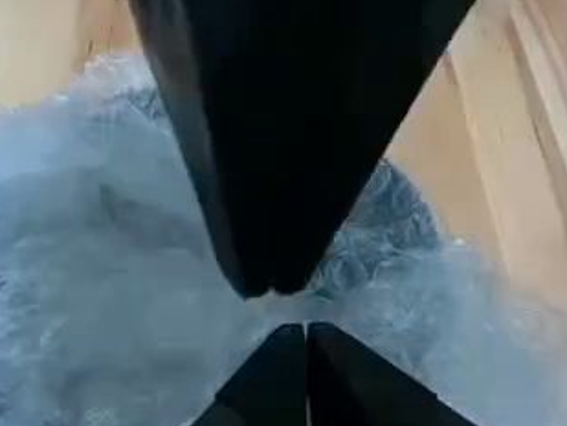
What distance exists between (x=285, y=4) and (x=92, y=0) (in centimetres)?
23.1

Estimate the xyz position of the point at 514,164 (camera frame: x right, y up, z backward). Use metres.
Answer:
(0.099, 0.021, -0.262)

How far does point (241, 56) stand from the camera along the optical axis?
0.221 ft

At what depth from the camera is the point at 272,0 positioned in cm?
6.2

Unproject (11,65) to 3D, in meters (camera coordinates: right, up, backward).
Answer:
(-0.110, 0.059, -0.236)

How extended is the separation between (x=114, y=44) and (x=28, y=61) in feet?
0.118

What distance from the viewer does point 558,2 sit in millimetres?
332

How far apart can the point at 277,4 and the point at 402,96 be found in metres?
0.020

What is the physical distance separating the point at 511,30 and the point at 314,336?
26.5cm

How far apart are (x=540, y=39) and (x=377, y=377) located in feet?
0.921

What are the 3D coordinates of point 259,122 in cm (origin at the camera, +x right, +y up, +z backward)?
(-0.3, 1.1, -7.4)

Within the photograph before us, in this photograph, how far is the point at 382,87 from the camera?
0.238ft

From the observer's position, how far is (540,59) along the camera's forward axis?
304 mm

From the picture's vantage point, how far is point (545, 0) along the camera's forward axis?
33.0cm

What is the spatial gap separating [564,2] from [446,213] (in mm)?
170

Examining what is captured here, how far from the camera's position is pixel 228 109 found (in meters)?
0.072

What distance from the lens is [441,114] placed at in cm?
27.0

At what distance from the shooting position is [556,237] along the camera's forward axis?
245 mm
